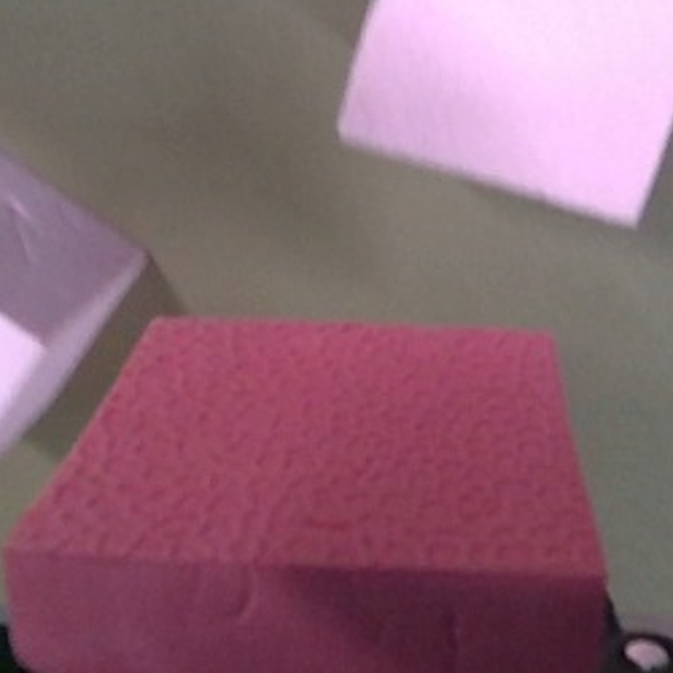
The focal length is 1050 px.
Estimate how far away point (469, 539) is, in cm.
10.3
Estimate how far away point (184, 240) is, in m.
0.28
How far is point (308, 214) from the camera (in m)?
0.27
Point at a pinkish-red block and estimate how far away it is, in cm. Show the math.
Position in the image: (310, 539)
Edge pixels: (6, 556), (603, 581)
Span in pixels = √((603 − 6)² + (581 − 556)²) = 598 px
Actual span ≈ 5.7 cm
Distance = focal length × actual span / span in pixels = 1050 × 5.7 / 598 = 10.0 cm
